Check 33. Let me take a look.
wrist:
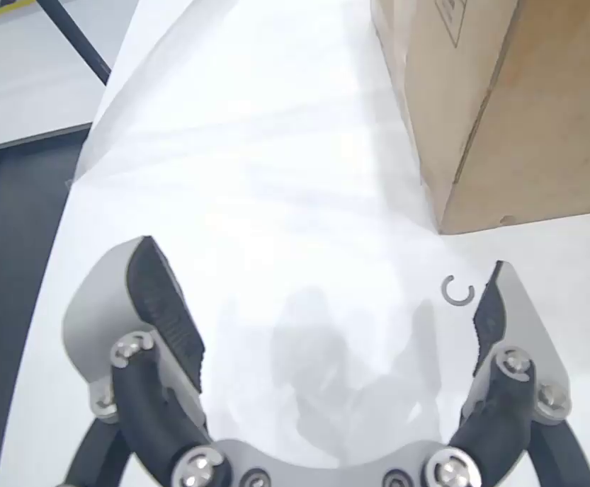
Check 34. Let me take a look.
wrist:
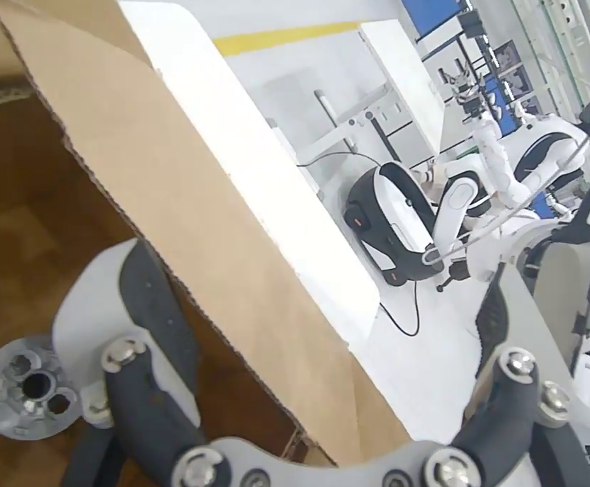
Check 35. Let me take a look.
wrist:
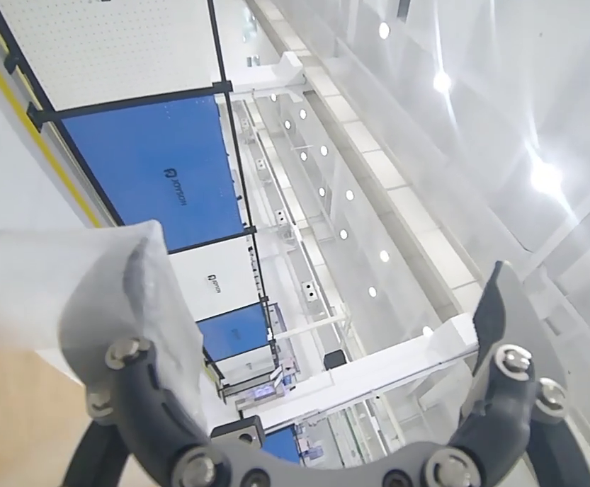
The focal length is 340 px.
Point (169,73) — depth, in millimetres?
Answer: About 2102 mm.
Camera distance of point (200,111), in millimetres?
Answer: About 2329 mm.
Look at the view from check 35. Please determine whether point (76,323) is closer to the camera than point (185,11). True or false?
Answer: True.
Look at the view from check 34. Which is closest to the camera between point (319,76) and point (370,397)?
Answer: Point (370,397).
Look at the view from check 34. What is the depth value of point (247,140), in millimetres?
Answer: About 513 mm.
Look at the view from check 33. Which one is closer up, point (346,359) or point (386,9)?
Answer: Point (346,359).
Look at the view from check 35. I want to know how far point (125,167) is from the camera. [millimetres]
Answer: About 2482 mm.
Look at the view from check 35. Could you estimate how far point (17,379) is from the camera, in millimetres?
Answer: About 234 mm.
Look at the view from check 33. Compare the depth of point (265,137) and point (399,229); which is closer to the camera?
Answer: Point (399,229).
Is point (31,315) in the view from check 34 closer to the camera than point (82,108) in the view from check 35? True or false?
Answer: True.
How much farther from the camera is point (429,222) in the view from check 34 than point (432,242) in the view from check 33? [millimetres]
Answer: 1781 mm.
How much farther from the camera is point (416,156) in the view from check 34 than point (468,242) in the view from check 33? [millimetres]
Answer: 2690 mm.
